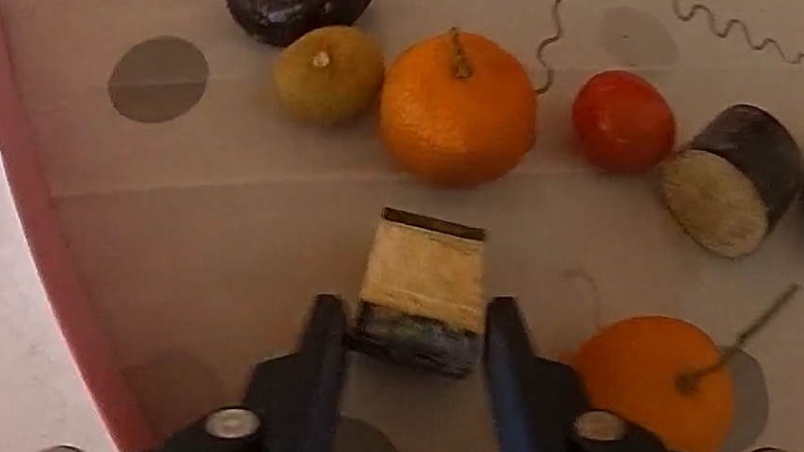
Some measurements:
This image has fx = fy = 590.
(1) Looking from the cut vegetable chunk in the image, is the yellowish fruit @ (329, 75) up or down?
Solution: Up
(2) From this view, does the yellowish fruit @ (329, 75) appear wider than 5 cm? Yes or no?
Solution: No
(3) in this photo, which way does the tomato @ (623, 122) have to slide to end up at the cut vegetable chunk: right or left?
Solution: Left
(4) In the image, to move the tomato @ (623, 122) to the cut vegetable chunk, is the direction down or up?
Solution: Down
